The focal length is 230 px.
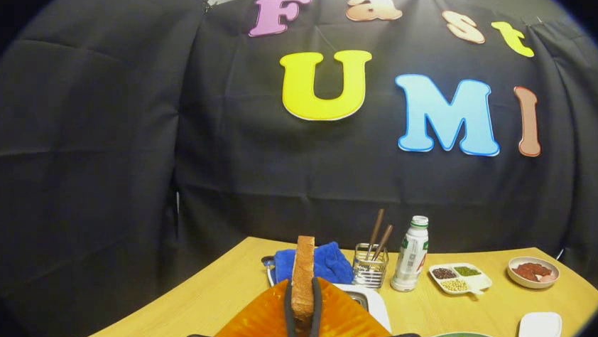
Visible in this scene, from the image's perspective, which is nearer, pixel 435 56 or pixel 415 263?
pixel 415 263

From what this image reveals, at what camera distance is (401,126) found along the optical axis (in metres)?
0.658

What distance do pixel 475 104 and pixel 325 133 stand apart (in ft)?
1.746

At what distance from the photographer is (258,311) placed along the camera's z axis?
9.2 centimetres

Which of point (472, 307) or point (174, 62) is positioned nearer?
point (472, 307)

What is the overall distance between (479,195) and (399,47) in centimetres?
63.8

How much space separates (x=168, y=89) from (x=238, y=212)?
0.645 metres

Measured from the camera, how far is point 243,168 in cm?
78.2

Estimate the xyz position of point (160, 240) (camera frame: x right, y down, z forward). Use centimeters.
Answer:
(-59.4, 33.3, 81.5)

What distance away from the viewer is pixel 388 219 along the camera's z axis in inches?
26.16

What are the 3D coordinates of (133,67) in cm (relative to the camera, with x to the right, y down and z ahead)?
(-61.4, -45.3, 61.7)

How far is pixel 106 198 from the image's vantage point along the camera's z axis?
0.588m

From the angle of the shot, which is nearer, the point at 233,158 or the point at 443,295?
the point at 443,295

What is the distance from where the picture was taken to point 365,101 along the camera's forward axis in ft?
2.255

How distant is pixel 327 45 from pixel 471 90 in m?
0.532

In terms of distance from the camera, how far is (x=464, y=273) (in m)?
0.440

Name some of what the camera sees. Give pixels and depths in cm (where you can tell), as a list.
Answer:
- light wooden table (177, 323): 26.7 cm
- small white square dish (540, 328)
- blue cloth (334, 261): 47.1 cm
- white toaster (373, 301): 19.3 cm

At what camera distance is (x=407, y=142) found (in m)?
0.652
